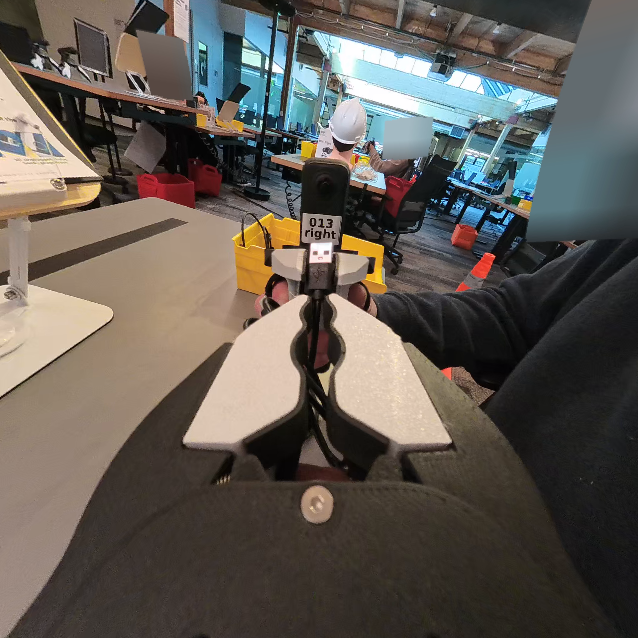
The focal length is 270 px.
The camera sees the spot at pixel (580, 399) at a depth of 22.3 centimeters.
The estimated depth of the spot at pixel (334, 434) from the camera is 7.5 centimeters.
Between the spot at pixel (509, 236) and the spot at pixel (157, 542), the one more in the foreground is the spot at pixel (157, 542).
